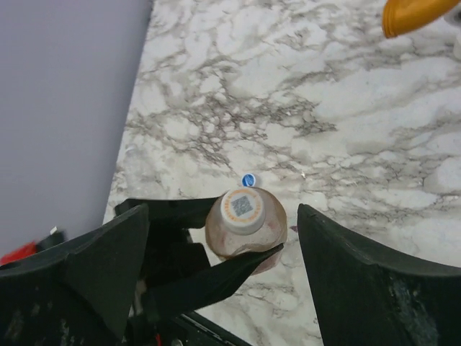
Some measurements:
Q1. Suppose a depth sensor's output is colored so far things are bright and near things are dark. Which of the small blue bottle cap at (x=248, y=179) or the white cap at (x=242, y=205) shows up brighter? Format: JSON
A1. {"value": "the small blue bottle cap"}

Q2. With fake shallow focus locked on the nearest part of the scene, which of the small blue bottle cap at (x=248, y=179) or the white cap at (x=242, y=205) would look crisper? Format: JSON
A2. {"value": "the white cap"}

